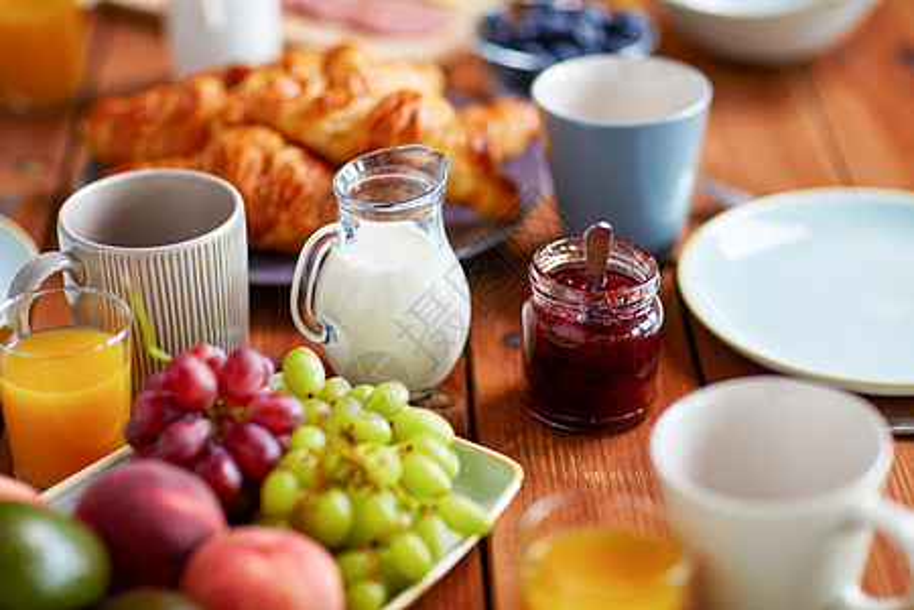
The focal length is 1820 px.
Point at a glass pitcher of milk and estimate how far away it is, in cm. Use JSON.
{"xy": [384, 275], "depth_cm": 84.8}
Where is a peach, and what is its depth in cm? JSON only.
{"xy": [149, 519], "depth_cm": 69.9}
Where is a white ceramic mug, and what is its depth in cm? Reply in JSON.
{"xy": [157, 255], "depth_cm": 83.0}
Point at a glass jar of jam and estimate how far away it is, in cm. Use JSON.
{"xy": [592, 336], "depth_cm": 83.0}
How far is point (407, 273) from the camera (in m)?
0.850
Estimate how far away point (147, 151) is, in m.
1.046
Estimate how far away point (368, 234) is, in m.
0.863
